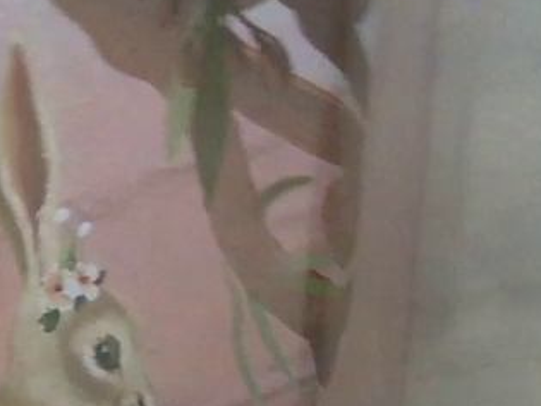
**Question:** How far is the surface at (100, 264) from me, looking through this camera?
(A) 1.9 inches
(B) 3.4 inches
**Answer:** B

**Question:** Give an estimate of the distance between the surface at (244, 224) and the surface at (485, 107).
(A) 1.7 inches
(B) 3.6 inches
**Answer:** B

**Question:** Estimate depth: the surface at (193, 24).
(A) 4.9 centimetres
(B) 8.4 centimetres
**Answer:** B

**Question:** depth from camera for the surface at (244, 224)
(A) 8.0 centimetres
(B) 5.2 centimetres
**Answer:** A

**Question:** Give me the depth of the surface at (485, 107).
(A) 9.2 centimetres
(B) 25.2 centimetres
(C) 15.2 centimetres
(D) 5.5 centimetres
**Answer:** C

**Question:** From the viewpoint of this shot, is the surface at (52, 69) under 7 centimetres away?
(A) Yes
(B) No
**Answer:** B

